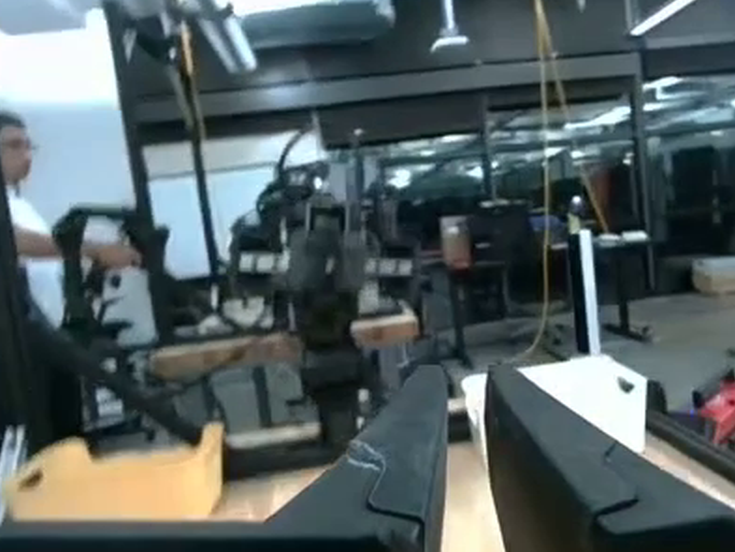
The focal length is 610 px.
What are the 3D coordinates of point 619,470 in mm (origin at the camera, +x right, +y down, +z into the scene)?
(28, 22, 65)

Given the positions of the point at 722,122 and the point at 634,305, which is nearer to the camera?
the point at 722,122

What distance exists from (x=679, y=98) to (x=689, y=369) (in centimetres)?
230.2

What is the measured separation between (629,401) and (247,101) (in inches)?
166.62

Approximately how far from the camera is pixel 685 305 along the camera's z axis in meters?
5.118

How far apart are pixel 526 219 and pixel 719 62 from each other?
2141mm

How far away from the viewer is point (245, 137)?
14.688 feet

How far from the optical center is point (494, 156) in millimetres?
4596

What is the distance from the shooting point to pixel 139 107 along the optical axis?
3219 millimetres

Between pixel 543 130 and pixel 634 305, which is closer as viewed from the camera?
pixel 543 130

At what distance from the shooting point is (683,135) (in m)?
4.654

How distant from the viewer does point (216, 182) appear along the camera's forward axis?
4.170 metres

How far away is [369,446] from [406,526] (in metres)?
0.018

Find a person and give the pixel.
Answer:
(27, 216)

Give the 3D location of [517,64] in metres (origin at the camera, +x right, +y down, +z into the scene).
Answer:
(1.138, -1.597, 4.554)

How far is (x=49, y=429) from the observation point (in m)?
0.758

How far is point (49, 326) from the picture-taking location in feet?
2.382

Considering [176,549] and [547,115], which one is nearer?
[176,549]
